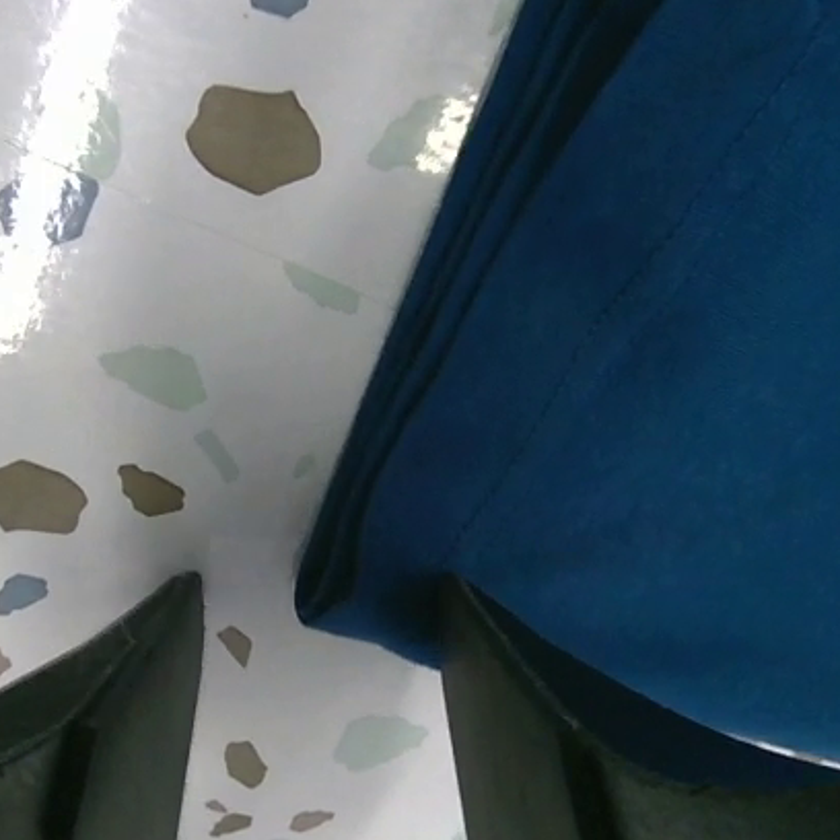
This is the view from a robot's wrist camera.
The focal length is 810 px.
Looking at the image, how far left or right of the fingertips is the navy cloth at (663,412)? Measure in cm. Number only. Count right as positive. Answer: 5.9
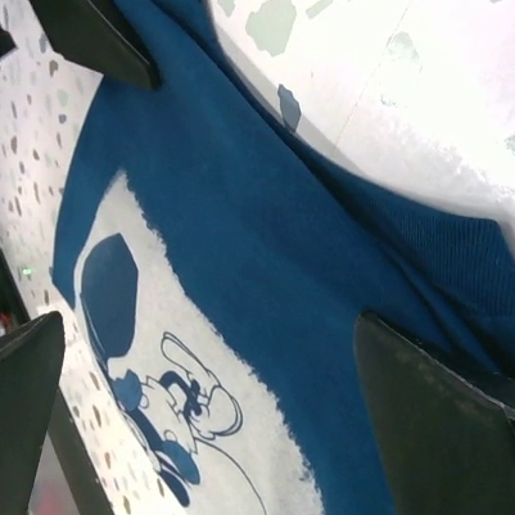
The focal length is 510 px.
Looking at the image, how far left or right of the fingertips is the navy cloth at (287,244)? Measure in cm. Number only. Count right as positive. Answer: 2.5
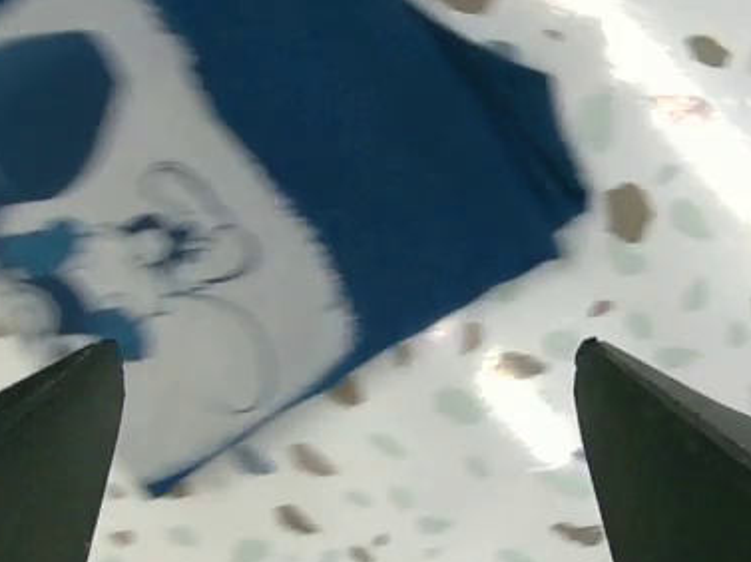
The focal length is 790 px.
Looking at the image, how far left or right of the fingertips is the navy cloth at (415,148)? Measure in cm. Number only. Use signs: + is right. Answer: 2.2
